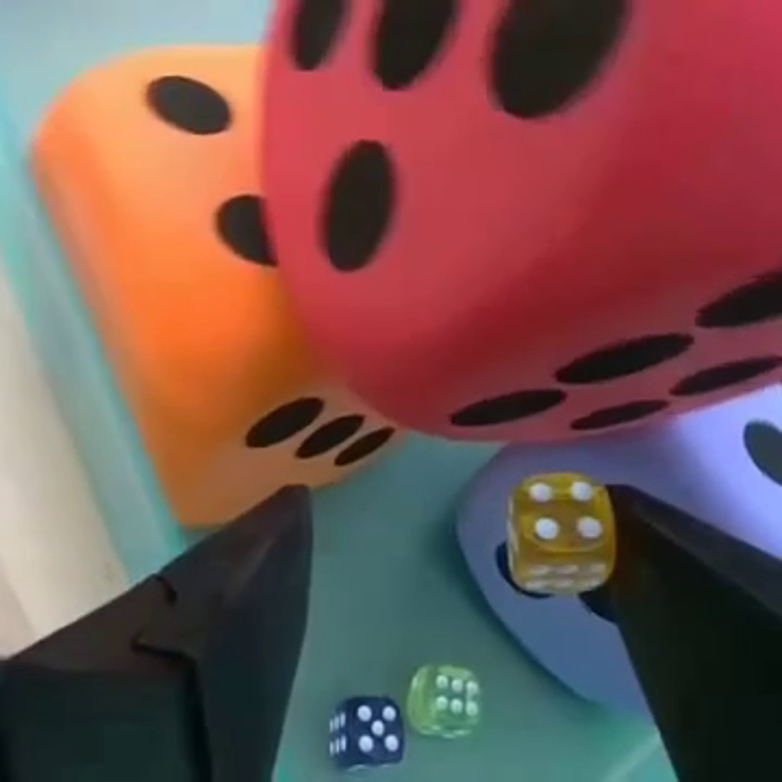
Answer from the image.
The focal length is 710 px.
Q: Would the purple die at pixel (366, 724) need a longer hook than the yellow die at pixel (559, 502) to pull it in to the camera?
A: Yes.
Q: Is pulling the yellow die at pixel (559, 502) to the right in the photo a way to move it away from the purple die at pixel (366, 724)?
A: Yes.
Q: The yellow die at pixel (559, 502) would fall on which page of a book spread, left or right, if the image is printed as-is?
A: Right.
Q: If the arm drove the camera straight at either of the purple die at pixel (366, 724) or the yellow die at pixel (559, 502) at the same speed, which would leave less time to stop before impact?
A: The yellow die.
